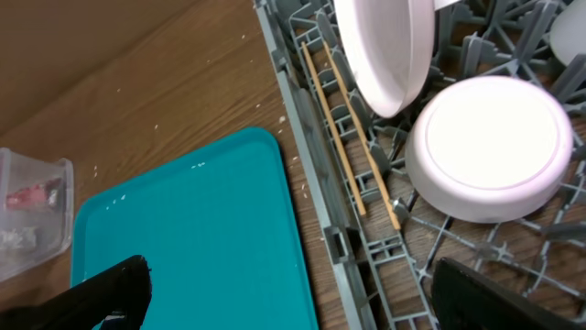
[request] Sideways distance, fingertips to the grey dish rack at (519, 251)?
[reply] 19.9 cm to the right.
